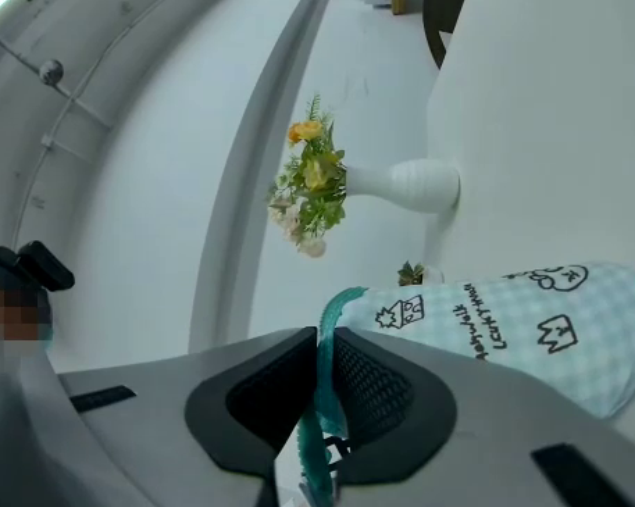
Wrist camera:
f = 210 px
The point at (299, 102) appears at a camera distance of ninety centimetres.
Depth-wise, of the point at (467, 125) and the point at (245, 47), the nearer is the point at (467, 125).
The camera sees the point at (146, 234) at a depth of eighty-one centimetres.
The estimated depth of the point at (259, 138) from the camera is ninety centimetres.
